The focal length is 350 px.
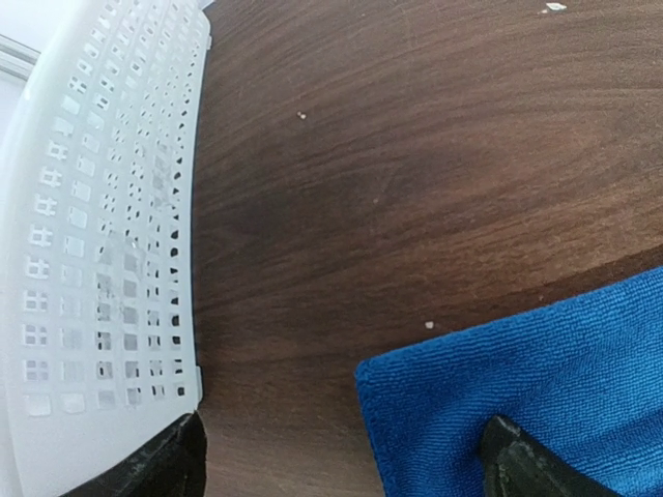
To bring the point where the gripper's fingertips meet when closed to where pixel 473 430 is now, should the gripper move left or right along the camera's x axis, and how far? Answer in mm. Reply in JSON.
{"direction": "right", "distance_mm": 40}

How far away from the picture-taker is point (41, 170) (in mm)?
84

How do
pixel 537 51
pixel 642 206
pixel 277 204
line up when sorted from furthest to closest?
1. pixel 277 204
2. pixel 537 51
3. pixel 642 206

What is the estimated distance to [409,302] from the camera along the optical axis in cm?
11.7

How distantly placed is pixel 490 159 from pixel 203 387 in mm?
165

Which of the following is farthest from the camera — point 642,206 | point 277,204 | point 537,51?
point 277,204

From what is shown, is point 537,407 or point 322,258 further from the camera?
point 322,258

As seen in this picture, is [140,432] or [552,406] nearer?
[552,406]

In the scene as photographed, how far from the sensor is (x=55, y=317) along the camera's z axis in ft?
0.284

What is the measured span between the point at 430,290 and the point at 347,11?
0.152 metres

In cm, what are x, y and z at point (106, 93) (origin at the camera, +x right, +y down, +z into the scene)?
(-10.1, -7.1, 11.5)

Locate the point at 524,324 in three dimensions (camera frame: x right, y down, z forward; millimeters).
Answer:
(53, 19, 89)

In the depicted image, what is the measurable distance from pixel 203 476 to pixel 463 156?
139mm

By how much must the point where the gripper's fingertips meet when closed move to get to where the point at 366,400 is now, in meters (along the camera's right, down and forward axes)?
(0.007, -0.007, 0.013)

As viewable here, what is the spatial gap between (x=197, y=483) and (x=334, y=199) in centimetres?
11.4

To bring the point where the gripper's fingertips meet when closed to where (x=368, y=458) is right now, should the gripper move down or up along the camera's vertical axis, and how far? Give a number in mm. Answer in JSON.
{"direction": "down", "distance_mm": 20}

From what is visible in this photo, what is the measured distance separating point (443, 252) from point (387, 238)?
21 mm

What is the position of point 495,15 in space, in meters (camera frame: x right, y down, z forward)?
(0.067, -0.105, 0.115)

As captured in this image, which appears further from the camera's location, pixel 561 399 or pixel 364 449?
pixel 364 449

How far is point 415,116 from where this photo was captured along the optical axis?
5.00 inches

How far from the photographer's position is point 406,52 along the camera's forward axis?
134mm

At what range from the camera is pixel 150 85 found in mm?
147

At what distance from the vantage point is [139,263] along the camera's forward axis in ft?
0.430

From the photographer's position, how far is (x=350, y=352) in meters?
0.125

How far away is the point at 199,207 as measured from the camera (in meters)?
0.183

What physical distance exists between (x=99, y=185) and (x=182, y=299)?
6.8 centimetres

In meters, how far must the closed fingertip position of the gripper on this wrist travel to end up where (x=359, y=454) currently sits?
0.030
